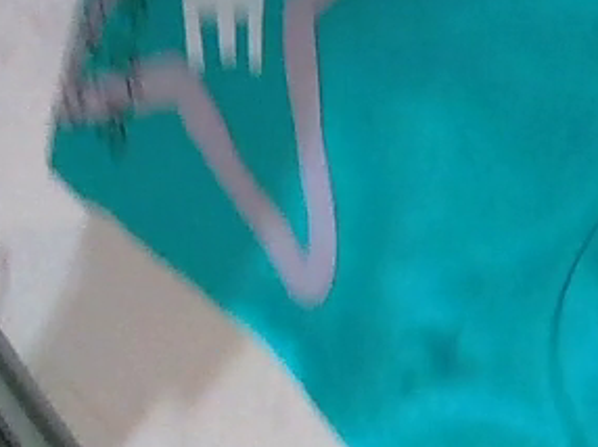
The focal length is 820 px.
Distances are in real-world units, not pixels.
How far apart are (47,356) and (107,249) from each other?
7.1 cm

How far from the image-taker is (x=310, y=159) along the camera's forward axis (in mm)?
211

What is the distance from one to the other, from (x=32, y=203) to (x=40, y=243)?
0.061 ft

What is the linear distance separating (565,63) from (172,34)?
0.120 m

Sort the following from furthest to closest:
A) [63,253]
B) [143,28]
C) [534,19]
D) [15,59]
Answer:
[15,59], [63,253], [143,28], [534,19]

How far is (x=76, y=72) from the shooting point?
0.908 ft

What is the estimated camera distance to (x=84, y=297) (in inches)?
13.45

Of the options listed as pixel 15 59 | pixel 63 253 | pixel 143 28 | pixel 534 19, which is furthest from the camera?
pixel 15 59

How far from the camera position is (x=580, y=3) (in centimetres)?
15.7

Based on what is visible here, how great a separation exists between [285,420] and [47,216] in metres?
0.166

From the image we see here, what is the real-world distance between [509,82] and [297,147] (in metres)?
0.064

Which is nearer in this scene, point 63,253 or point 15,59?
point 63,253

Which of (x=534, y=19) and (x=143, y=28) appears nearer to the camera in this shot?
(x=534, y=19)

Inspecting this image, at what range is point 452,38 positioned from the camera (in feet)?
0.578

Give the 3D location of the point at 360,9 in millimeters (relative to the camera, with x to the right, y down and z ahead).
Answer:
(15, -49, 193)

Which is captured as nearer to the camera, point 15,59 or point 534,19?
point 534,19

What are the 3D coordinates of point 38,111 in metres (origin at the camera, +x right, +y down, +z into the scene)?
(-0.111, -0.047, 0.369)

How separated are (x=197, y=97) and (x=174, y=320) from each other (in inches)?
3.57

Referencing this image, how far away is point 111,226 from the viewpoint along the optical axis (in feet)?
1.064

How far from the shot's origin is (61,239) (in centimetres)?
35.5

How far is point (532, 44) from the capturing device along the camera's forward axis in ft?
0.540

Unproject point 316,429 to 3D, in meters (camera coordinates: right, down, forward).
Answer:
(0.005, 0.061, 0.240)

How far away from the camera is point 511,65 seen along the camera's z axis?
168mm
